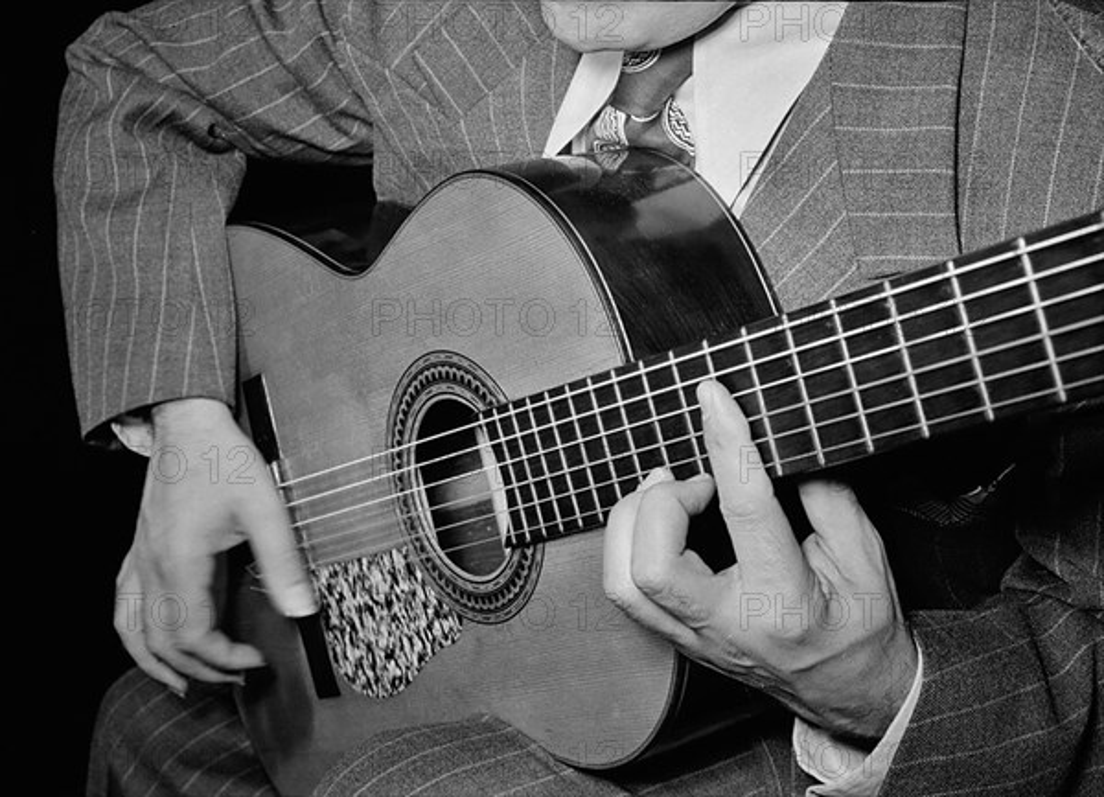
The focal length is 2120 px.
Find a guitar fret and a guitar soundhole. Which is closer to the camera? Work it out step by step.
Guitar fret: pixel (1040, 317), depth ≈ 76.0 cm
Guitar soundhole: pixel (455, 490), depth ≈ 104.1 cm
Depths: 76.0 < 104.1
Closer to the camera: guitar fret
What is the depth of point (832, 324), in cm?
80.8
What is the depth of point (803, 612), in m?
0.869
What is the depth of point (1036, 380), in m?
0.766
